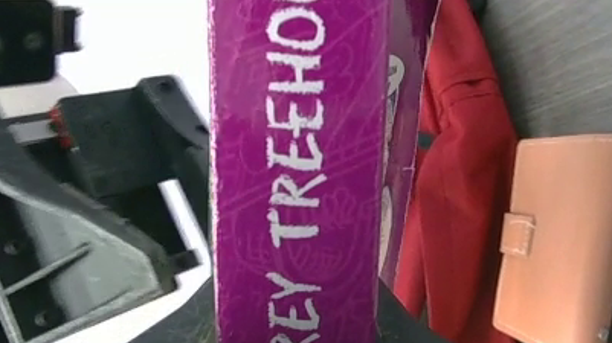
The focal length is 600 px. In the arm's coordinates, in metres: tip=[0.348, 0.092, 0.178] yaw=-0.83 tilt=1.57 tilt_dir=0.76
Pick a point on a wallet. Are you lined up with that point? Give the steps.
Wallet: pixel (563, 247)
Spot straight below the gripper: right of the picture
Offset right in the picture ≈ -0.074 m
Offset up in the picture ≈ 0.078 m
Picture right, in the arm's axes = (cos(yaw), sin(yaw)) = (cos(-0.83), sin(-0.83)) = (0.675, -0.738)
Picture up, in the arm's axes = (-sin(yaw), cos(yaw)) = (0.738, 0.675)
Move = offset right · picture right + offset up · picture up = -0.074 · (0.675, -0.738) + 0.078 · (0.738, 0.675) = (0.008, 0.107) m
Target = tip + move = (0.348, 0.092) + (0.008, 0.107) = (0.356, 0.199) m
Length of the move = √(0.008² + 0.107²) = 0.107 m
Lined up (within 0.02 m)? 0.107 ≥ 0.02, so no
